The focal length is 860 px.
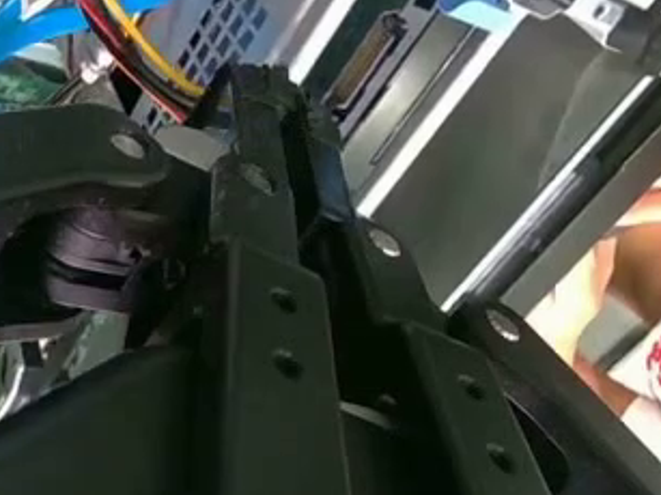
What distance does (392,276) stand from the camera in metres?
0.122

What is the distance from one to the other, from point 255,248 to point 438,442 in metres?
0.028

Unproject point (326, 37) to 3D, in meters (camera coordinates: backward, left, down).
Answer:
(-0.184, 0.001, -0.046)

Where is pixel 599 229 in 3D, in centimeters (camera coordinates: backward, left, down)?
(-24.2, -7.1, -0.5)

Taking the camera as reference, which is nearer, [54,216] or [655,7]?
[54,216]

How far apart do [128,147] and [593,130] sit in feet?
0.479

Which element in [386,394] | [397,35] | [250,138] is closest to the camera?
[386,394]

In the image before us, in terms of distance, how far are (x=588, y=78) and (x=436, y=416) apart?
16.1 centimetres

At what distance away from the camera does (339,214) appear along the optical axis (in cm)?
13.2

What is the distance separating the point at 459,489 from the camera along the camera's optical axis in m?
0.082

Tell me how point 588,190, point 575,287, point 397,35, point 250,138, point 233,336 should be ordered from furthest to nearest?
1. point 575,287
2. point 588,190
3. point 397,35
4. point 250,138
5. point 233,336

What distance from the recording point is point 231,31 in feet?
0.687

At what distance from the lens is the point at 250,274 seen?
0.092 meters

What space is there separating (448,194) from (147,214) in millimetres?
168

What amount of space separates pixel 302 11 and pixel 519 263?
9.6 cm

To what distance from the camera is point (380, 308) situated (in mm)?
112

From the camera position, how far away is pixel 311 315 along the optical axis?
0.302ft

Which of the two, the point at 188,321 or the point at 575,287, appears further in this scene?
the point at 575,287

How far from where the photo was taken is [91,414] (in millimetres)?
74

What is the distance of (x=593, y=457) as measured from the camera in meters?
0.108

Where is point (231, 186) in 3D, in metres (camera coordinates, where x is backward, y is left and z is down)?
(-0.113, 0.013, -0.008)

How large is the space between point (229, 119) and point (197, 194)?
1.05 inches

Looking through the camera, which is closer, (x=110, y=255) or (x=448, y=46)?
(x=110, y=255)
